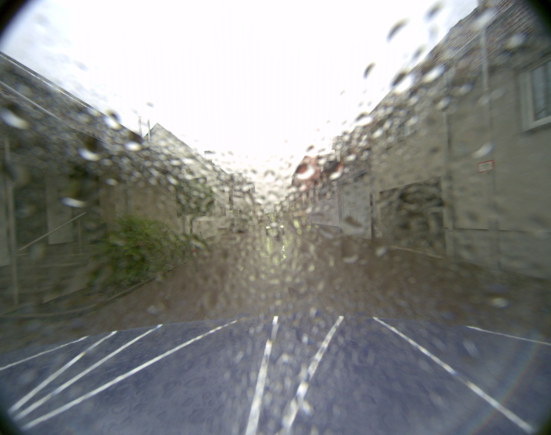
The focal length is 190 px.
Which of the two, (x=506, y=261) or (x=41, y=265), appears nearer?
(x=506, y=261)

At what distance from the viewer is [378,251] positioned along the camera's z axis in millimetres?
7980

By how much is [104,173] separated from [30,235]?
299cm

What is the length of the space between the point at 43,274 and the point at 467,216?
9825 millimetres

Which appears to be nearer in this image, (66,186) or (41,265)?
(41,265)

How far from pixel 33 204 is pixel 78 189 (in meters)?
1.22

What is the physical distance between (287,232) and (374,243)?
10.9 meters

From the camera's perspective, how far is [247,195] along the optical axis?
37.3 m

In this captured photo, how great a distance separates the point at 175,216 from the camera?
894cm

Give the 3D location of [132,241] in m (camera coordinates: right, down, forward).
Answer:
(-3.65, 0.55, 4.92)

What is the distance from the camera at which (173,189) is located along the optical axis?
29.3 feet

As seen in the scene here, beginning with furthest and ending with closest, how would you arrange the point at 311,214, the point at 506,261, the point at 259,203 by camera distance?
the point at 259,203, the point at 311,214, the point at 506,261

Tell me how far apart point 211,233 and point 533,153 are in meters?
18.3

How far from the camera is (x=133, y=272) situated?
4790 millimetres

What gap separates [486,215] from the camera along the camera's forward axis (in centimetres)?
427

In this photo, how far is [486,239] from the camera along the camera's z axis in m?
4.32

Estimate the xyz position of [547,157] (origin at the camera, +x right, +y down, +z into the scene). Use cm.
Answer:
(462, -106, 329)

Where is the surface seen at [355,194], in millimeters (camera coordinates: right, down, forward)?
(4695, -1461, 11446)

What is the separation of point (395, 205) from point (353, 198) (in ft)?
11.8

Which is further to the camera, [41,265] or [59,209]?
[59,209]

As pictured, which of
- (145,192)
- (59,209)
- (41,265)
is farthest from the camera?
(145,192)

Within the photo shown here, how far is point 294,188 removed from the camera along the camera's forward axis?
1191 inches

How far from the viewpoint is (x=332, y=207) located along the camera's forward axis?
49.0ft
